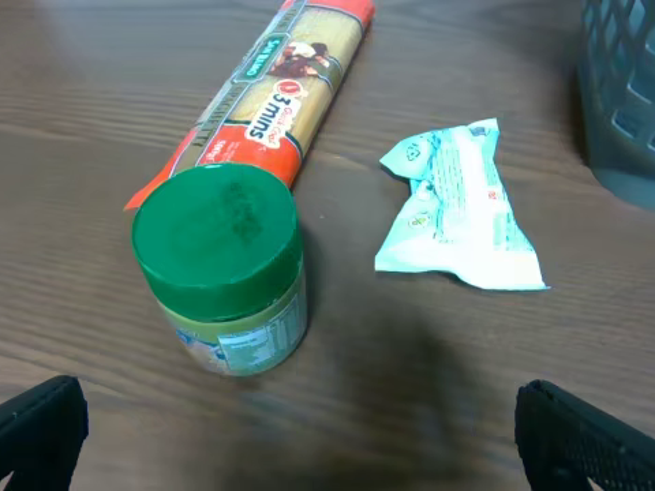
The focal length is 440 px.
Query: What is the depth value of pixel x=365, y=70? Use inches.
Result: 15.4 inches
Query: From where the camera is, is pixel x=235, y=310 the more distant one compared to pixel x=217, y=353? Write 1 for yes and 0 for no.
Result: 0
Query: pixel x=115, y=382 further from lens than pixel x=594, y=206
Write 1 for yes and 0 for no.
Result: 0
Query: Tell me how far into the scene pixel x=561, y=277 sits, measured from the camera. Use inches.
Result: 9.9 inches
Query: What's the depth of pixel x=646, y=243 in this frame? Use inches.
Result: 10.5 inches
